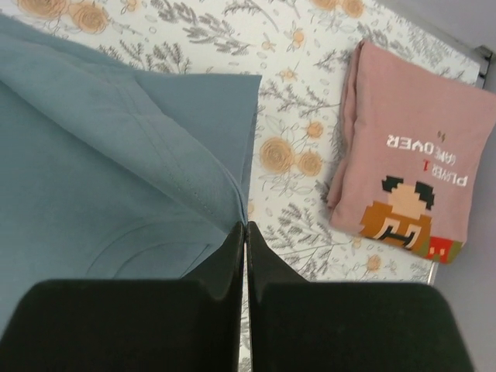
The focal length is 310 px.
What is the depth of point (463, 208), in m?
0.38
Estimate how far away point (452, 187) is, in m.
0.37
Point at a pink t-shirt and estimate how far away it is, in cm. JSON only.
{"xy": [411, 178], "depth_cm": 33.9}
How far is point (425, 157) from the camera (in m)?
0.34
